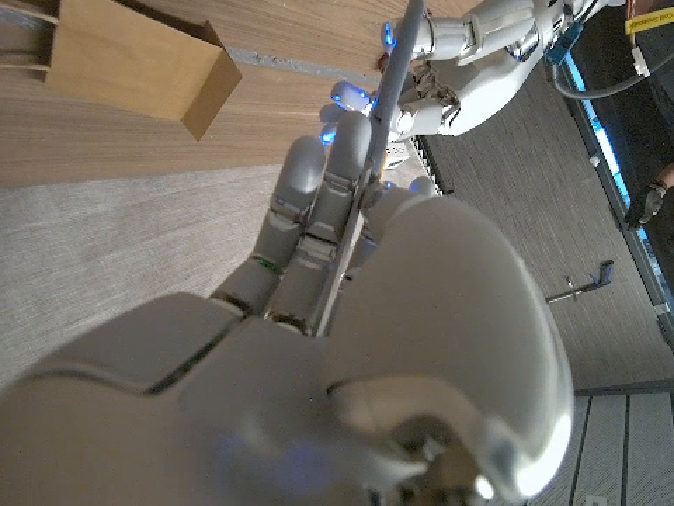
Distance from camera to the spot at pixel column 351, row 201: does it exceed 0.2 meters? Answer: no
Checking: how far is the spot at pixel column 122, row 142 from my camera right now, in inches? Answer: 18.8
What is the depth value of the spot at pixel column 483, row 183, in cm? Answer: 206.8
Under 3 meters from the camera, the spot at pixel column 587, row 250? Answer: yes
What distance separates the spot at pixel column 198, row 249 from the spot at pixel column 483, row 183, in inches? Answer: 78.9
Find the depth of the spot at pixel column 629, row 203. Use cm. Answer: 152.2
